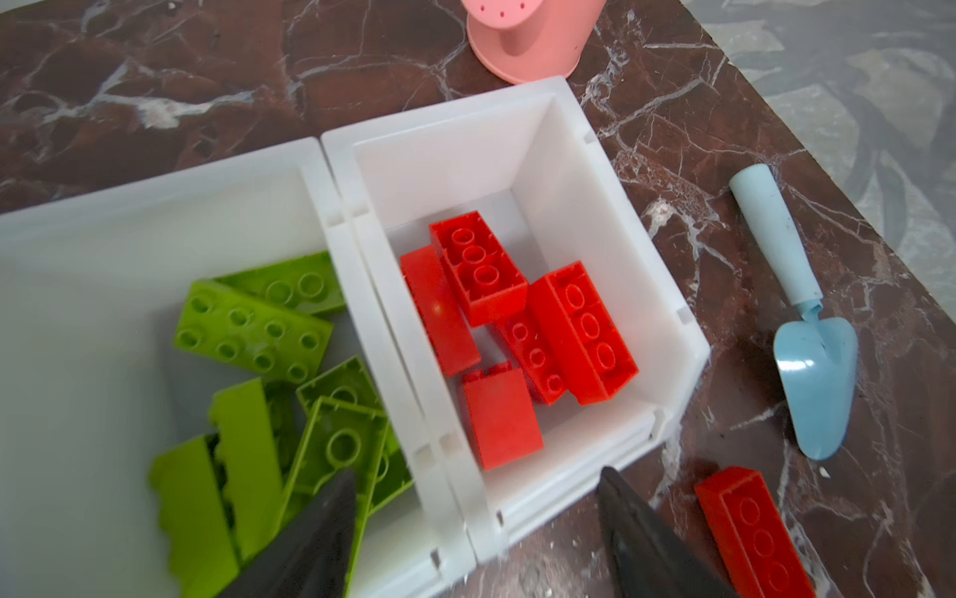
How far is the red brick from my fingertips (centimetres)? I estimate 7.1 cm.
Which one are the fingertips closer to: the blue trowel or the containers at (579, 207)? The nearer one: the containers.
I need the approach-axis distance from the fingertips to the green bricks. Answer in centimetres. The green bricks are 7.7 cm ahead.
Relative to the gripper, how far over to the left or right is the green bricks (centimetres)? Close to 10.6 cm to the left.
